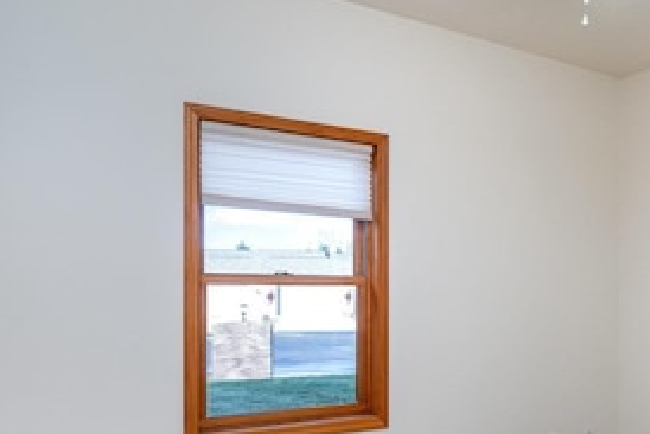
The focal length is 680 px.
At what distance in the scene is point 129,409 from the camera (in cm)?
313

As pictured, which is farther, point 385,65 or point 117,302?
point 385,65

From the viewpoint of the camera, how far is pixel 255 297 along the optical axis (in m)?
3.59

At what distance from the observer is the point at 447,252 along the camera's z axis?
389 centimetres

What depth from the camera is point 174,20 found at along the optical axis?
11.2 feet

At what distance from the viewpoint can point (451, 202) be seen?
393 cm

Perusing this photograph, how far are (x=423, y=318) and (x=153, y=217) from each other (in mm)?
1480

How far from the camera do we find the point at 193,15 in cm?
344

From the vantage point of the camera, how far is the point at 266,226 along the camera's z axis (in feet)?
12.0

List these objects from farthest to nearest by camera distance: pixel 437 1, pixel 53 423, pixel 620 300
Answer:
pixel 620 300 → pixel 437 1 → pixel 53 423

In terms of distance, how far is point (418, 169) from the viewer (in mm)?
3861

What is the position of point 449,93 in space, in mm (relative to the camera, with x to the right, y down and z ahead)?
(746, -709, 3995)

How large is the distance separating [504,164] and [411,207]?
0.73 metres

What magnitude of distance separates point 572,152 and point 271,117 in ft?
6.72

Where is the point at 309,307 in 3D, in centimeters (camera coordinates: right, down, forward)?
(-6, 49, 372)

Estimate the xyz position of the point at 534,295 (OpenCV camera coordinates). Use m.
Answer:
(1.33, 0.49, 4.11)

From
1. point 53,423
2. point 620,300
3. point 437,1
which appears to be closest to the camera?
point 53,423

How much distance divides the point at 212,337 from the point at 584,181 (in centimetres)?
260

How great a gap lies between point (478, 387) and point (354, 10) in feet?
7.23

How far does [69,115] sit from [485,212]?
216cm

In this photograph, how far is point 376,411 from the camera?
3661 millimetres

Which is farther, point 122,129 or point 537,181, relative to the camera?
point 537,181
